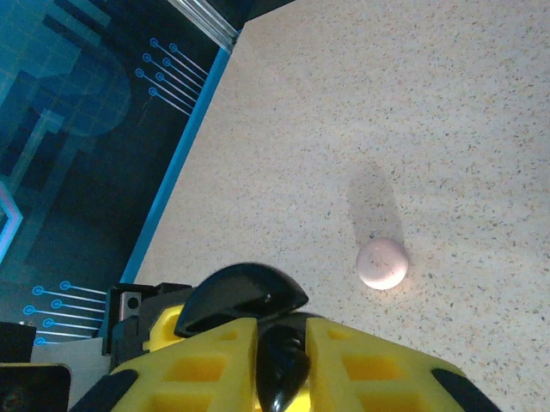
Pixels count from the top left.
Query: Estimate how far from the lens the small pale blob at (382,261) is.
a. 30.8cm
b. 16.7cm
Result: a.
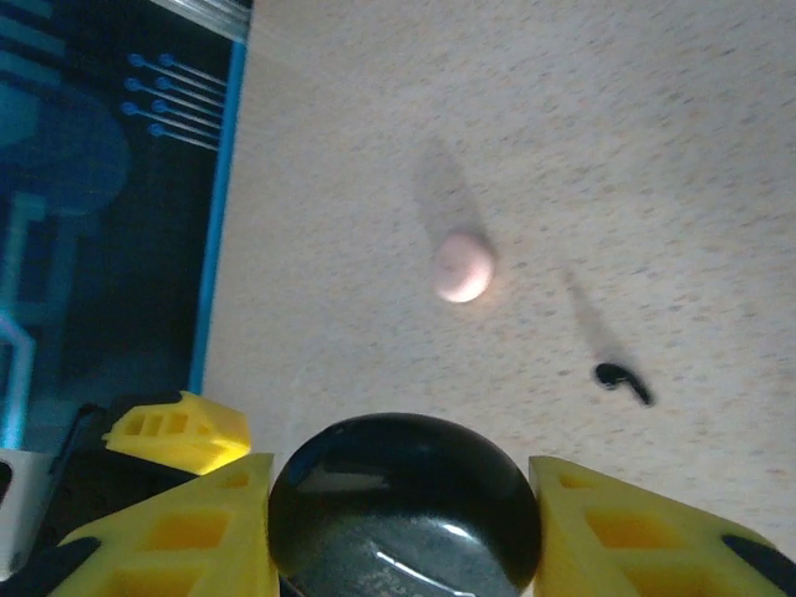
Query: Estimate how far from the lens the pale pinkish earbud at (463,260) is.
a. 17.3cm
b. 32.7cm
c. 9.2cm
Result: b.
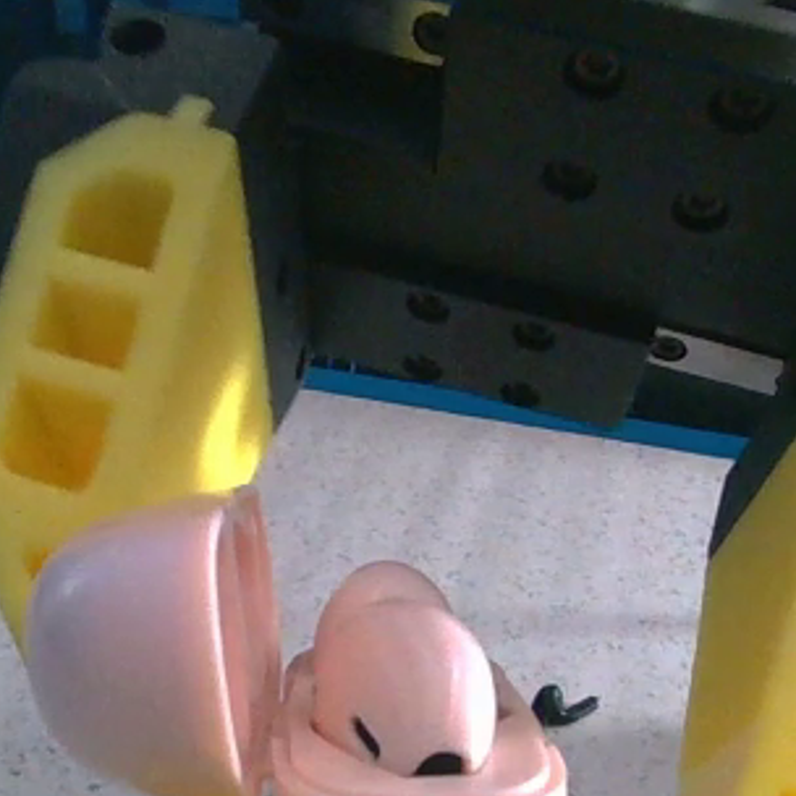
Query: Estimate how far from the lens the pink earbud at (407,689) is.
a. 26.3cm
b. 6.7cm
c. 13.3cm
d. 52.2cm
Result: b.
